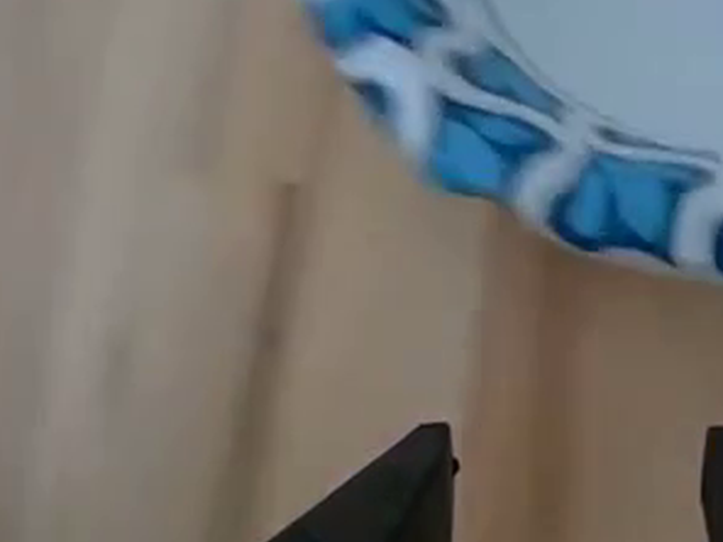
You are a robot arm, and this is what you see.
**Depth estimate for the point at (x=120, y=264), please.**
8.7 in

**Judging by depth only, is the point at (x=641, y=303) nearer to the viewer than the point at (x=116, y=128)?**
Yes

**Is it more than 4 in from the camera to the point at (x=184, y=299)?**
Yes

**From this vantage point, how far off is the point at (x=321, y=130)?**
7.8 in

**Tell me how far it is between the point at (x=321, y=130) and the point at (x=120, y=264).**
2.5 in

